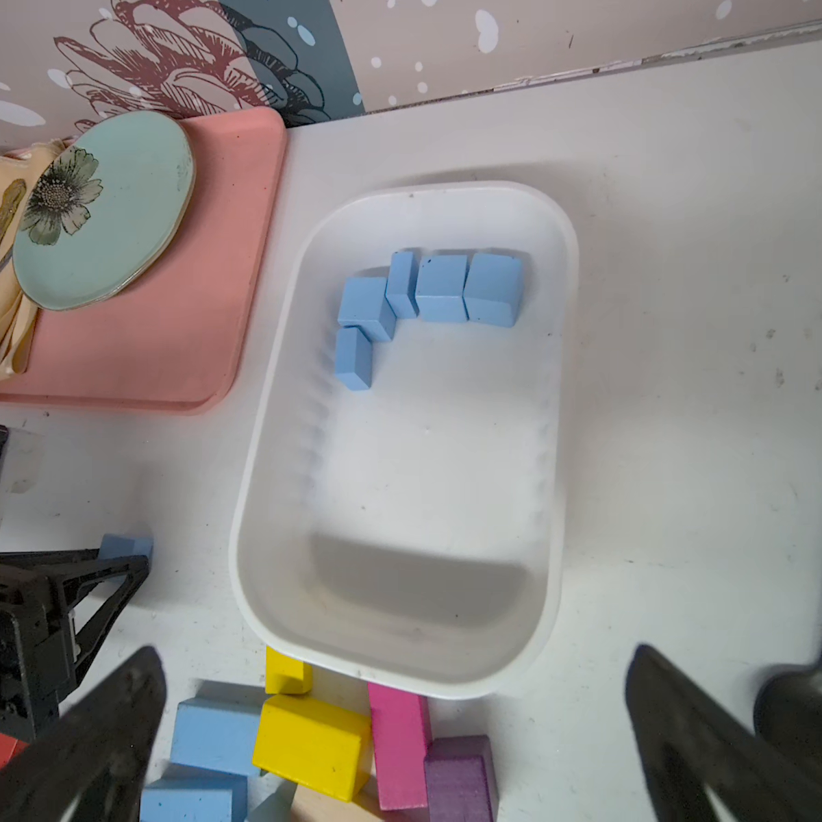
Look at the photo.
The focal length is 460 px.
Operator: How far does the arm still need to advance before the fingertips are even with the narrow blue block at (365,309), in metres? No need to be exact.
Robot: About 0.23 metres.
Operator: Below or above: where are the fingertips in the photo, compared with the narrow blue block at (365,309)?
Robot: In the photo, the fingertips are below the narrow blue block at (365,309).
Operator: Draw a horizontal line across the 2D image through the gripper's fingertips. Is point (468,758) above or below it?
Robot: In the 2D image, point (468,758) is below the gripper's fingertips.
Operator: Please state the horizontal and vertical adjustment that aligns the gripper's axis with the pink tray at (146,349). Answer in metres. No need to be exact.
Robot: To center the pink tray at (146,349) on the tool axis, the gripper moves 0.21 metres to the left and 0.04 metres down.
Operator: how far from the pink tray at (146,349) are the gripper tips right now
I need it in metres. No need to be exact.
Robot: About 0.36 metres.
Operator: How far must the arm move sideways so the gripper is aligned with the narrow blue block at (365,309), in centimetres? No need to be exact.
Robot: For the narrow blue block at (365,309): 2 centimetres to the left.
